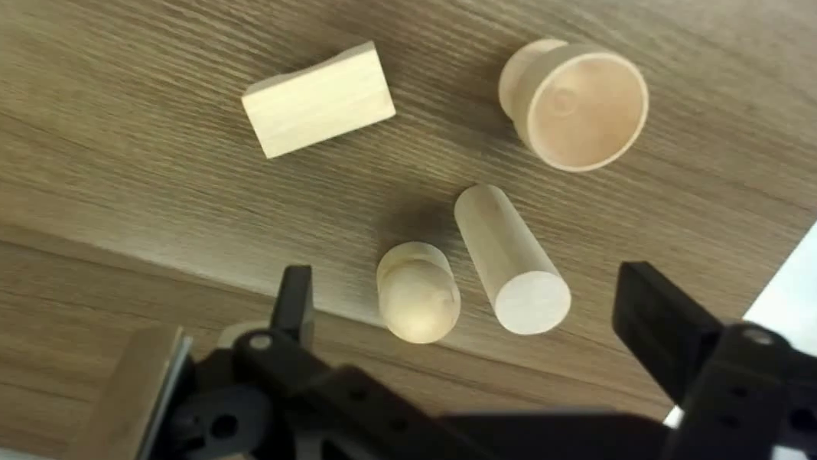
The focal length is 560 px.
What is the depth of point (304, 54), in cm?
26.9
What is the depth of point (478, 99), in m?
0.281
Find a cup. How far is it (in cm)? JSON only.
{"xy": [584, 108], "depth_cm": 23.9}
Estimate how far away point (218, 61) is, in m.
0.270
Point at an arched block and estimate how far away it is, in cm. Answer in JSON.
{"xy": [320, 102], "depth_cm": 24.8}
